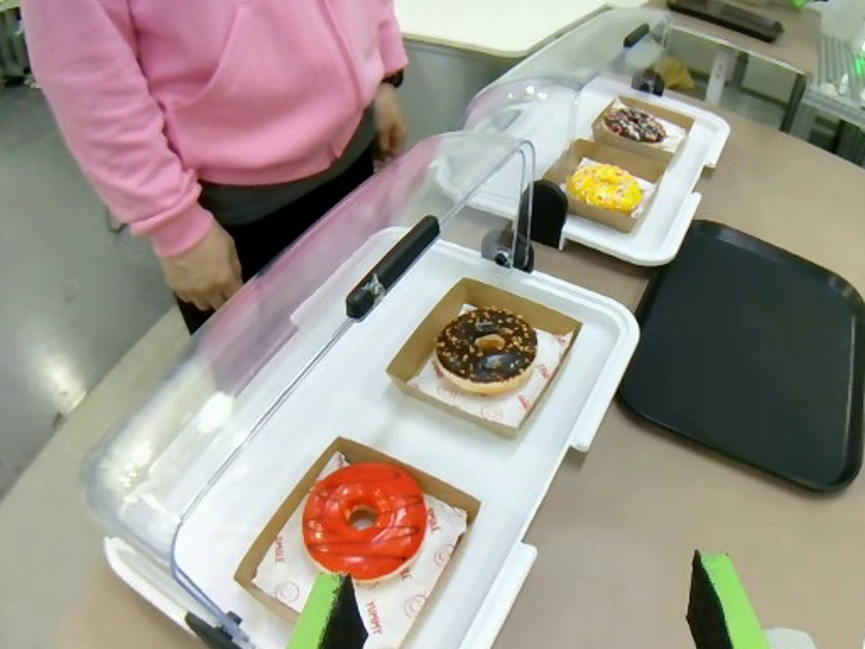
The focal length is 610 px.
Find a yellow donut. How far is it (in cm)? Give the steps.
Location: (603, 186)
Edge pixels: (572, 175), (641, 198)
Size in the image = √((641 − 572)² + (198 − 175)²) = 73 px
Physical size ≈ 9.0 cm
Distance = focal length × physical size ÷ size in the image = 610 × 9.0 ÷ 73 = 75.2 cm
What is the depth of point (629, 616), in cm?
43.4
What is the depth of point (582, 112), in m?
0.899
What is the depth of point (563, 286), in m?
0.613
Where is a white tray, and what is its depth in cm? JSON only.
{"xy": [656, 237], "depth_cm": 70.3}
